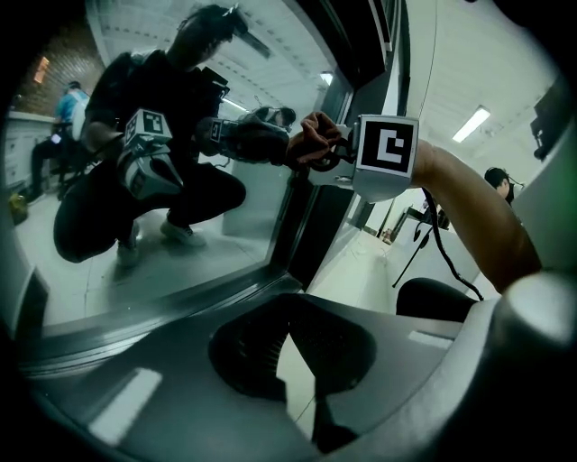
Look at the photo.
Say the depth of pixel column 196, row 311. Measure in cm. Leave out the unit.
24.9
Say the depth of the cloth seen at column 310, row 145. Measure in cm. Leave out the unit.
15.3
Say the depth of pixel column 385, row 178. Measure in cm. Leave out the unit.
10.3
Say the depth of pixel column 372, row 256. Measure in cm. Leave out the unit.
138.1
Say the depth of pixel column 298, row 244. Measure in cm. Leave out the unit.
46.3
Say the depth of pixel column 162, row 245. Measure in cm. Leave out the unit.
55.6
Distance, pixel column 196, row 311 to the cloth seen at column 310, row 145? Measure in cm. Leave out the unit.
39.3
